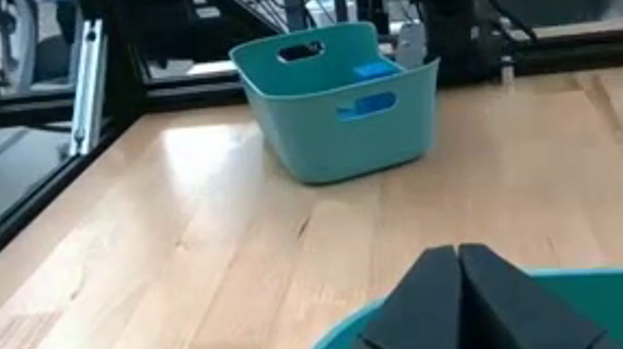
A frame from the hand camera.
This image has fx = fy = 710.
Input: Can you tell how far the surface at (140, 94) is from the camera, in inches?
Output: 31.3 in
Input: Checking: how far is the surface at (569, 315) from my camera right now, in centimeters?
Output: 7.5 cm
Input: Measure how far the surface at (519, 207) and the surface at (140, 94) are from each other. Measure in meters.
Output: 0.473 m
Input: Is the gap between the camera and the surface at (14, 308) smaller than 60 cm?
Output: yes
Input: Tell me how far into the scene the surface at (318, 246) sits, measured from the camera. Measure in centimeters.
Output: 47.3 cm
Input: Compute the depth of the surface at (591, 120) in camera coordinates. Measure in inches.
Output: 22.8 in
